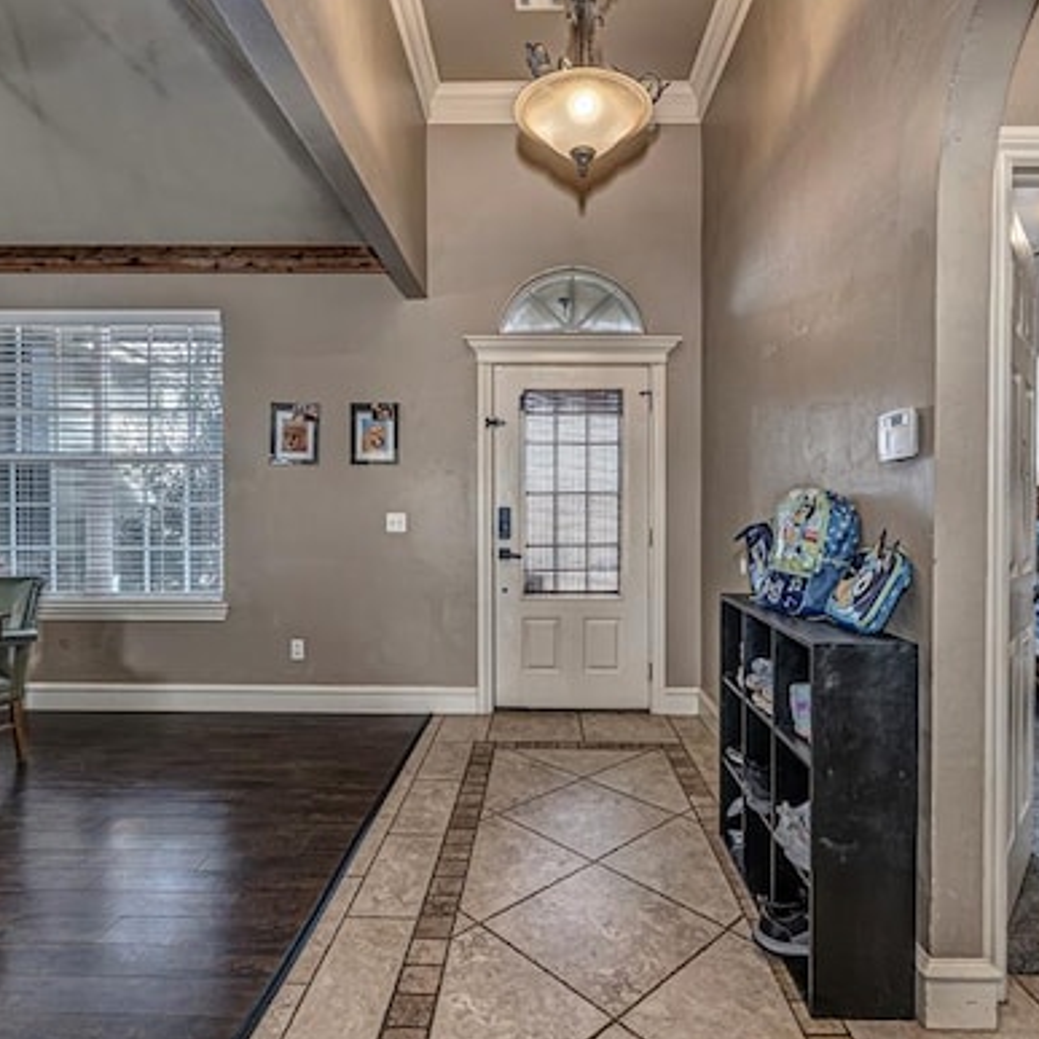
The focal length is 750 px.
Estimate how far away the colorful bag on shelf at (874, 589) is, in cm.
196.4
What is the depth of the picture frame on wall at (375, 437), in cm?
446.1
